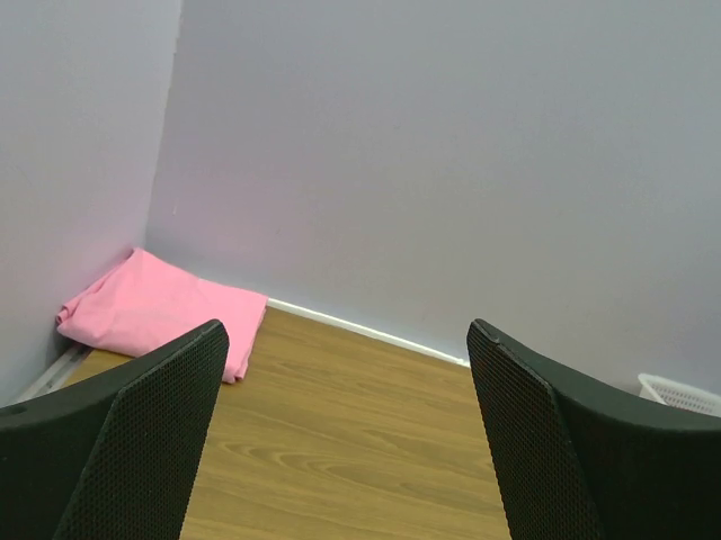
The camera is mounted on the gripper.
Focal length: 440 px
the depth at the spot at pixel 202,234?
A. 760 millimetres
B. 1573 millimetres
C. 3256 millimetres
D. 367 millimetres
A

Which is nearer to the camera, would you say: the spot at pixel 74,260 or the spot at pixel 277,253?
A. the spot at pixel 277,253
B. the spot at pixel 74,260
B

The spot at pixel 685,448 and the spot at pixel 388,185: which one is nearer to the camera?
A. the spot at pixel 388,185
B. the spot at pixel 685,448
B

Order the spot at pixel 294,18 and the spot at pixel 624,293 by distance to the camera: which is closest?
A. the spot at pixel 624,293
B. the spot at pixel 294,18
B

